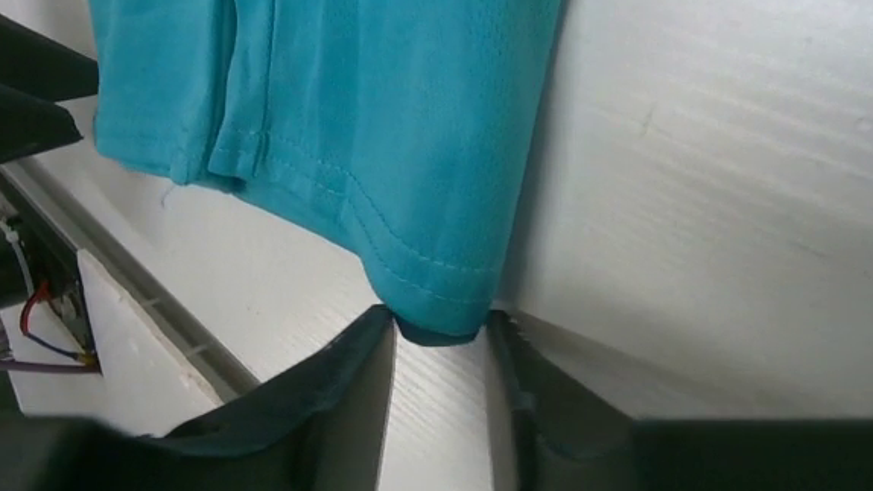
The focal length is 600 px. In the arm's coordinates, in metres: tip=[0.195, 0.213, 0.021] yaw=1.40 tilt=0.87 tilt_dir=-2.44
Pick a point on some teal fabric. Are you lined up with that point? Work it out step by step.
Teal fabric: at (326, 52)
Where the gripper would land if it went straight down: (437, 324)
Offset right in the image ≈ -0.037 m
Offset up in the image ≈ 0.064 m
Image right, in the arm's axes = (cos(yaw), sin(yaw)) = (cos(1.40), sin(1.40)) = (0.170, 0.985)
Image up, in the arm's axes = (-sin(yaw), cos(yaw)) = (-0.985, 0.170)
Move = offset right * image right + offset up * image up = -0.037 * (0.170, 0.985) + 0.064 * (-0.985, 0.170) = (-0.069, -0.026) m
Goal = tip + move = (0.195, 0.213) + (-0.069, -0.026) = (0.126, 0.187) m
Length of the move = sqrt((-0.069)^2 + (-0.026)^2) = 0.074 m
Lined up (within 0.02 m)? 0.074 >= 0.02, so no
